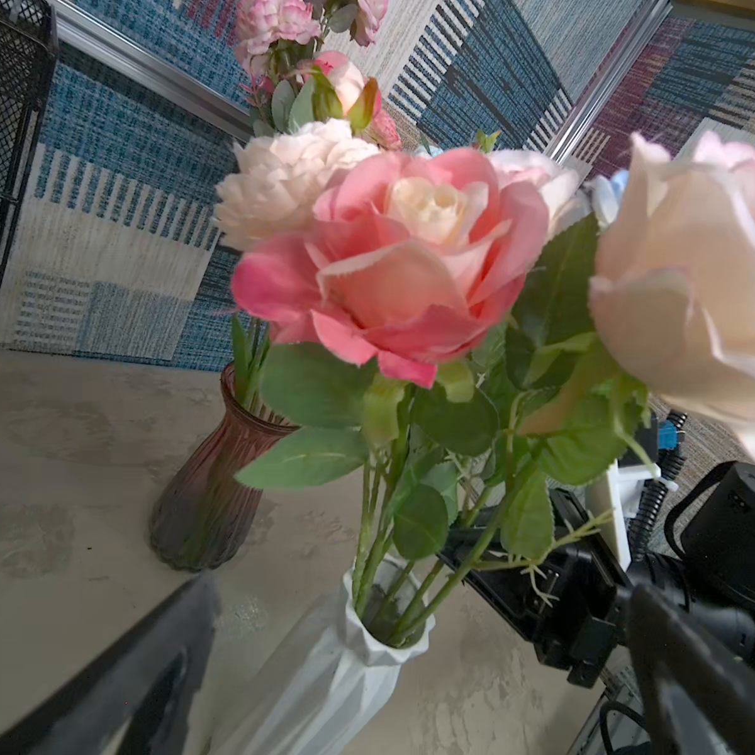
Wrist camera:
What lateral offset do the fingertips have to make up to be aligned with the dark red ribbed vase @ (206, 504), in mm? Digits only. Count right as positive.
-214
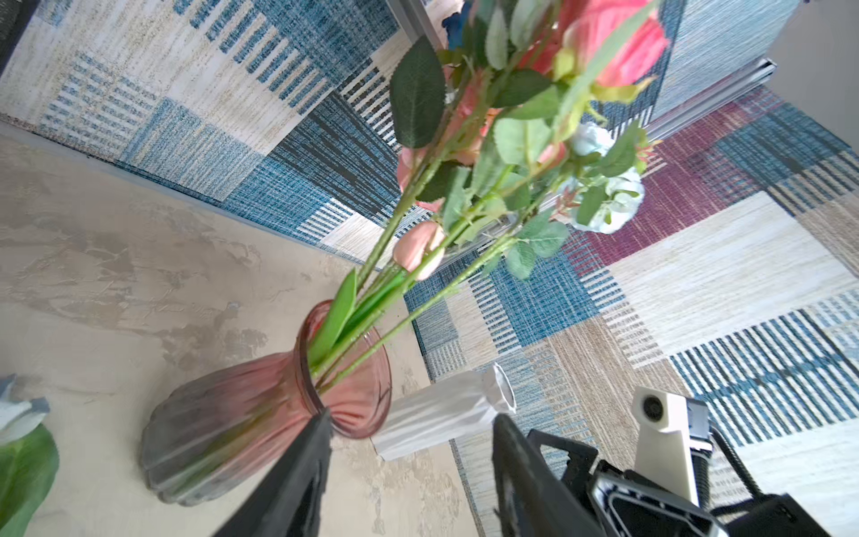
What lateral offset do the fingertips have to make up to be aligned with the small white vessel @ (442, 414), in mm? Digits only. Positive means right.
49
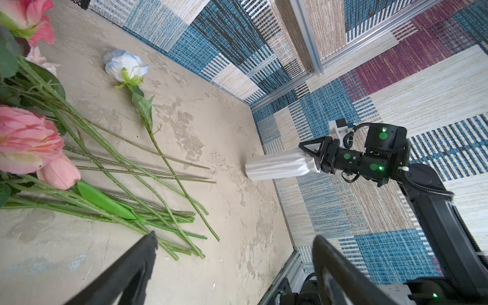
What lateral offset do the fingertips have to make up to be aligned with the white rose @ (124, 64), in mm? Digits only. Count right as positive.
-214
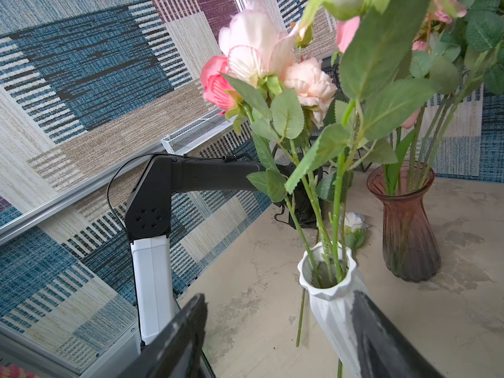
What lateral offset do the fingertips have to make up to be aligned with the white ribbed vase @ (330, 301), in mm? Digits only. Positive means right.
59
